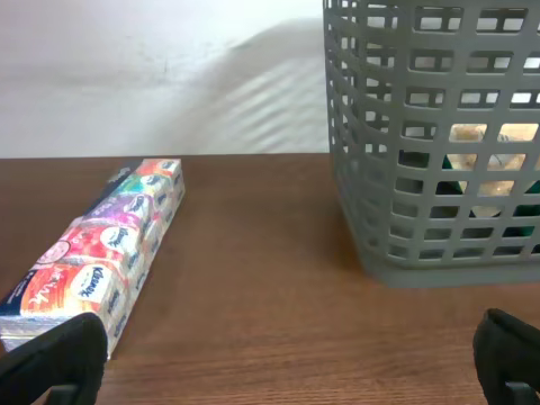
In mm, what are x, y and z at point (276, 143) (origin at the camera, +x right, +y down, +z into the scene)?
(12, -99, 619)

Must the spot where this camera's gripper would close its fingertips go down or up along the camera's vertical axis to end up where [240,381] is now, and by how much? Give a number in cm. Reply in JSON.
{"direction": "down", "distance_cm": 9.8}

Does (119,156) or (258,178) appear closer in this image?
(258,178)

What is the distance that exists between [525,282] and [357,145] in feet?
0.750

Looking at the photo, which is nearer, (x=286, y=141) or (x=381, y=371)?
(x=381, y=371)

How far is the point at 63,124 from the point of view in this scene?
605 mm

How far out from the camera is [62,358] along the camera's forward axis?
0.080 meters

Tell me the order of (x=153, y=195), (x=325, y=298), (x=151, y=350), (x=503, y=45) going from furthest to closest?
(x=153, y=195), (x=325, y=298), (x=151, y=350), (x=503, y=45)

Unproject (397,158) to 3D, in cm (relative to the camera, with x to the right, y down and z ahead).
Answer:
(9.4, -3.3, 26.2)

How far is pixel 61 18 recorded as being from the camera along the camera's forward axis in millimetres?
527

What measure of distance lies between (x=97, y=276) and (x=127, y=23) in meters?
0.400

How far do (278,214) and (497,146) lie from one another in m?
0.270

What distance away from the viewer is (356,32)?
248 mm

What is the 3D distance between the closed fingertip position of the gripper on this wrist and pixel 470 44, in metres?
0.195

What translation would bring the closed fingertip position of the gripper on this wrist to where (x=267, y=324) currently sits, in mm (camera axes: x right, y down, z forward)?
(-9, 71, 219)

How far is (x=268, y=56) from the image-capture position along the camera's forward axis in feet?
1.801

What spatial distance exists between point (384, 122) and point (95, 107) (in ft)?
1.611

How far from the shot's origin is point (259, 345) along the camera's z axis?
295 millimetres

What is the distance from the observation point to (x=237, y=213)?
0.466 meters

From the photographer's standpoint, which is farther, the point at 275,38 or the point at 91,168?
the point at 91,168

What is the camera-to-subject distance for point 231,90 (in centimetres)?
57.5

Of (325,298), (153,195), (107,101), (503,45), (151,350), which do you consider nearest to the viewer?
(503,45)

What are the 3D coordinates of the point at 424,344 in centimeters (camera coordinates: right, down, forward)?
(12.7, 11.7, 28.9)

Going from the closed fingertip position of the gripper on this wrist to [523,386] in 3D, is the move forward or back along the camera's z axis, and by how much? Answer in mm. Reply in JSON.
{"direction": "back", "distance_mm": 21}

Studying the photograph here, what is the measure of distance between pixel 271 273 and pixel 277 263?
0.015 m

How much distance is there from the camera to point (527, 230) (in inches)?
11.87

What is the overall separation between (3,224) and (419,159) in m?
0.474
